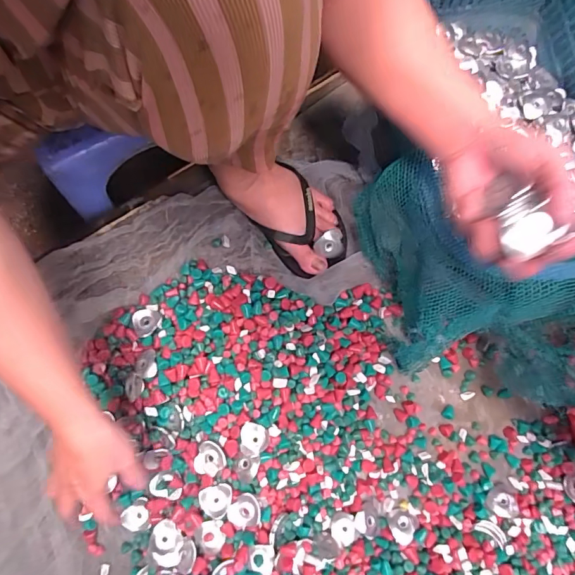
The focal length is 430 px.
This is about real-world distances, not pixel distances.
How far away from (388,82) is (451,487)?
1.486 ft

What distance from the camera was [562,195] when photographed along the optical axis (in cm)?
29.3

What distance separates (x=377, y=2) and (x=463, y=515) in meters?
0.540

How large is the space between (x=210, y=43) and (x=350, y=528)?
49.8cm

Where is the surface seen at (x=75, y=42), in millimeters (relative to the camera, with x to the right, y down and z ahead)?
(-114, -131, 231)

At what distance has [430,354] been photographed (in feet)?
1.764

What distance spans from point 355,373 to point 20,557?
41.5 centimetres

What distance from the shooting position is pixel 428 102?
1.139ft

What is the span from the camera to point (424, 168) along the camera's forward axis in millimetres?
416

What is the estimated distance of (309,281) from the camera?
53.9cm

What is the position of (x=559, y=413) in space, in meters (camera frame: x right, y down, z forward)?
(0.339, 0.157, 0.536)

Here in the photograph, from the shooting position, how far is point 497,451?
1.726 ft

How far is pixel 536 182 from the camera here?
0.298m

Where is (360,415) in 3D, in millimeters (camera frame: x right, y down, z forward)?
(90, 157, 530)

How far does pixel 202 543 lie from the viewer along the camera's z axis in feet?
1.566

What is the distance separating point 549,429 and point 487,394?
0.258 feet

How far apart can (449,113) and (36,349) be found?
375 mm

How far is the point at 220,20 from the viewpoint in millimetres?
199

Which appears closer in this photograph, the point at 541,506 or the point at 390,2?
the point at 390,2

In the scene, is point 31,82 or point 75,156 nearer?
point 31,82

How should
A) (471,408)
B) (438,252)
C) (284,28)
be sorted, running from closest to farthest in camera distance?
(284,28) < (438,252) < (471,408)

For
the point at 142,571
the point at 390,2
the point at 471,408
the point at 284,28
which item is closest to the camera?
the point at 284,28

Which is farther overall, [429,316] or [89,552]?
[89,552]
